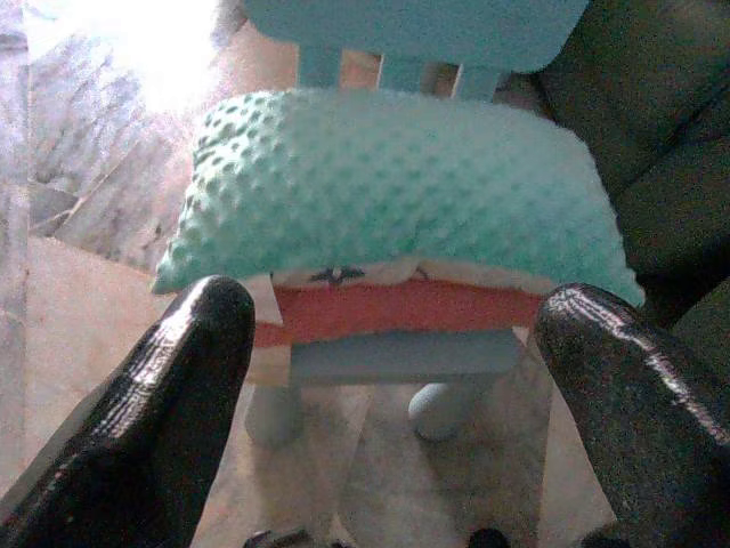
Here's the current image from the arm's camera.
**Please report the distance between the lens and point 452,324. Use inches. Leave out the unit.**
18.8

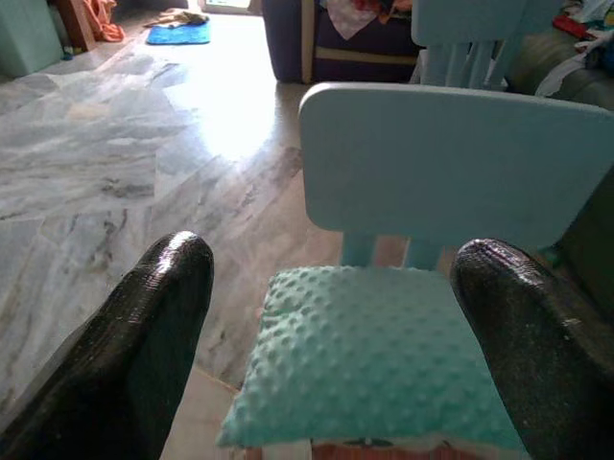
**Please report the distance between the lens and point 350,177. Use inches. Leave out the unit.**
19.7

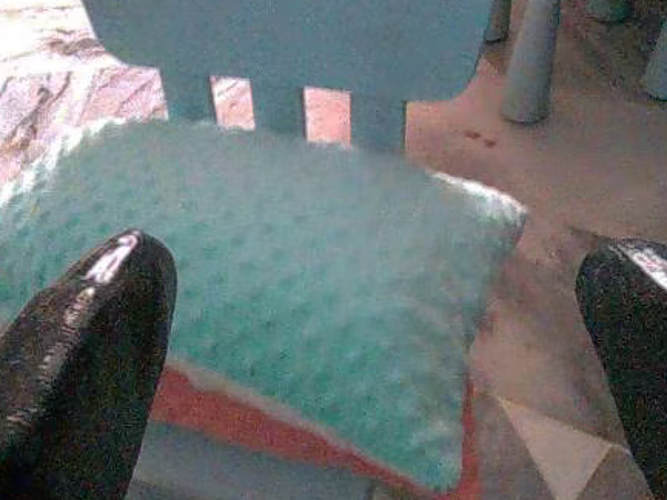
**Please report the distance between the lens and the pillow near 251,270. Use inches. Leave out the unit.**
15.5

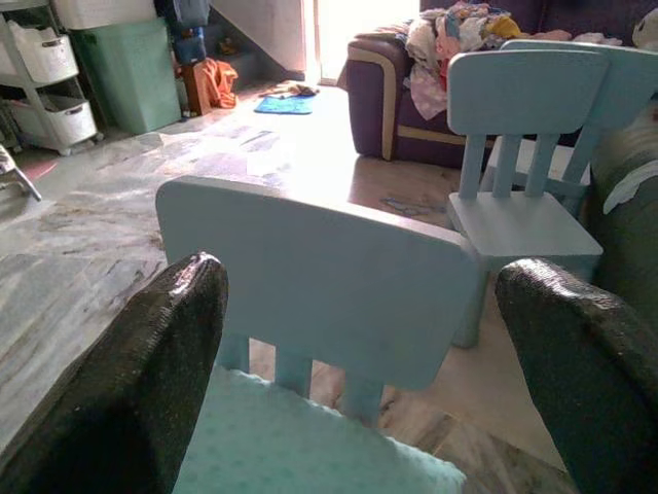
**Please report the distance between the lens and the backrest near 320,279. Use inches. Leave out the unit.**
17.9

